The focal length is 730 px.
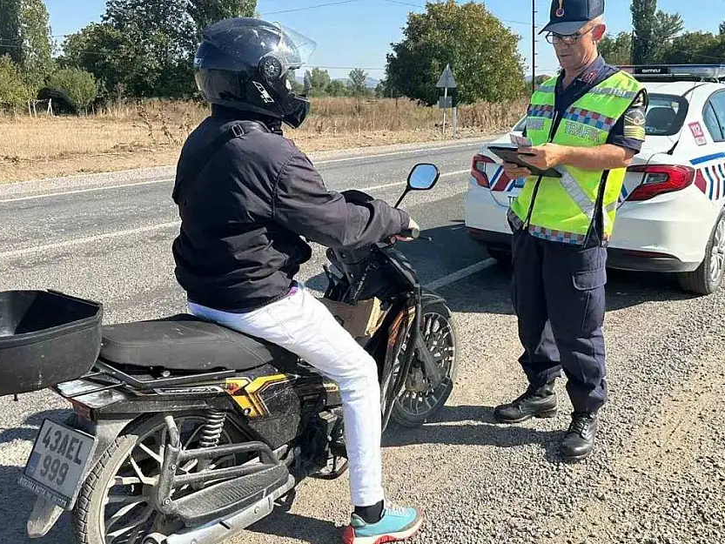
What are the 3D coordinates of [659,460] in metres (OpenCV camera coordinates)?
(1.40, 0.89, 3.37)

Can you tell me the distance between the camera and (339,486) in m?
3.22

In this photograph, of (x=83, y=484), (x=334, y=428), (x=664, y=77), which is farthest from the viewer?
(x=664, y=77)

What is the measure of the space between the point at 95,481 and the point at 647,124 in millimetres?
4855

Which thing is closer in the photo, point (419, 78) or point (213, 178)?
point (213, 178)

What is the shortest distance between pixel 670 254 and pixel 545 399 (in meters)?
1.99

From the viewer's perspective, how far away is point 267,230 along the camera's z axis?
2446 mm

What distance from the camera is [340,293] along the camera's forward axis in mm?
3215

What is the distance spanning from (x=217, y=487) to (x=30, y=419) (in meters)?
1.78

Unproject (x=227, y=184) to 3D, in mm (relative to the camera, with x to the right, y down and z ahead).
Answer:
(-422, -276, 2319)

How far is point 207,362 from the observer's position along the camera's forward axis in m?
2.44

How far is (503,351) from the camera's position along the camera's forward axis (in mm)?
4746

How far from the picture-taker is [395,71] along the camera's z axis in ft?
169

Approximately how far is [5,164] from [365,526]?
54.0 feet

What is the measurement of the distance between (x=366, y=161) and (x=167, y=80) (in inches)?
1592

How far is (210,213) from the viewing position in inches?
93.2

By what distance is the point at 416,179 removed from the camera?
303cm

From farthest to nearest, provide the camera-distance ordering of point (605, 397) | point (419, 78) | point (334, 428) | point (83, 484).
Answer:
1. point (419, 78)
2. point (605, 397)
3. point (334, 428)
4. point (83, 484)

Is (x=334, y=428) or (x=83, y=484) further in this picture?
(x=334, y=428)

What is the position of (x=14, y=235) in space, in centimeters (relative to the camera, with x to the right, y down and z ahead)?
(-383, -40, 829)

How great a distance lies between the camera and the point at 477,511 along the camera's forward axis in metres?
3.02

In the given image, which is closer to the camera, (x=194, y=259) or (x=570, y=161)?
(x=194, y=259)

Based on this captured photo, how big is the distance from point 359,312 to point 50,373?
135cm
